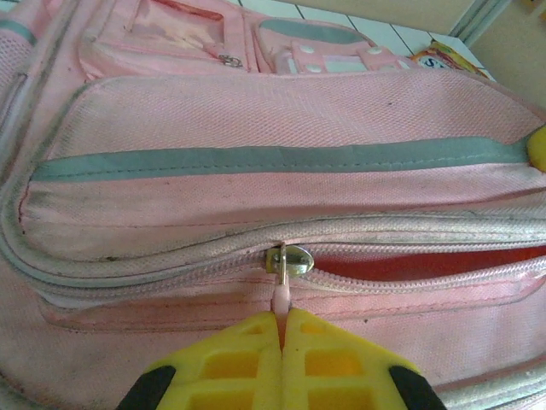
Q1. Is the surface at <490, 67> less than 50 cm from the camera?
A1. no

